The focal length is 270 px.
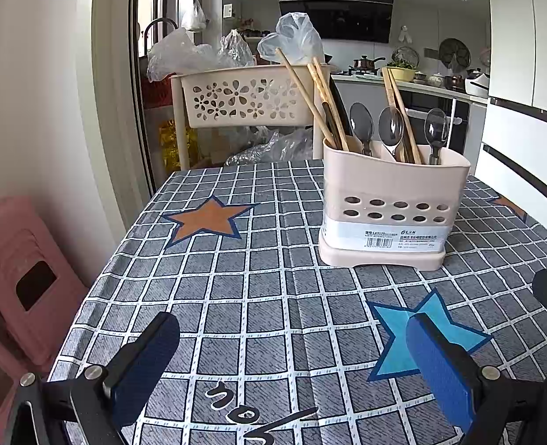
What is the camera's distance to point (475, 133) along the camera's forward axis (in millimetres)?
1456

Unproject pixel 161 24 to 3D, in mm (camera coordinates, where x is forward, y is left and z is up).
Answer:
(1596, 909, 1560)

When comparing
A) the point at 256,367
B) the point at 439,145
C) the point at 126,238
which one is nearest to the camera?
the point at 256,367

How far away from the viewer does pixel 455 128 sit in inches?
61.10

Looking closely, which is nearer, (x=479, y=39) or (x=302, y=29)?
(x=302, y=29)

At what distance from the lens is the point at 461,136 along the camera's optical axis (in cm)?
156.8

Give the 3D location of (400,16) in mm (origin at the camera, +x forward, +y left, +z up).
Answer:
(1645, -1031, 1785)

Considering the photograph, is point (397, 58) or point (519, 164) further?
point (397, 58)

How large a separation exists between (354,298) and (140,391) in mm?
228

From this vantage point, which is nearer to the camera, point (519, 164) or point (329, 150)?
point (329, 150)

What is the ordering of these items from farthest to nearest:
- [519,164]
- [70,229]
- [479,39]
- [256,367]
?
[479,39]
[519,164]
[70,229]
[256,367]

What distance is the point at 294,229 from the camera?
372 mm

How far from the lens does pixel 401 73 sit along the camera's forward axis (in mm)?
1602

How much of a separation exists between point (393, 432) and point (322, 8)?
247.3 cm

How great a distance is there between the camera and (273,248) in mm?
337

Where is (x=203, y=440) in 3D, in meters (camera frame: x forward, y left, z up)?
(0.139, 0.052, -0.149)

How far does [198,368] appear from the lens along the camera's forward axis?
19.4 centimetres

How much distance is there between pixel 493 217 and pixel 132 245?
0.607 meters

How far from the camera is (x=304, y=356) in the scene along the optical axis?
0.660 ft

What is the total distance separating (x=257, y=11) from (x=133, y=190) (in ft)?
6.989

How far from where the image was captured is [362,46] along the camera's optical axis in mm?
1868

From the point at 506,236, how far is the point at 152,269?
533 mm

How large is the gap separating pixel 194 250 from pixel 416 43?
2496 mm
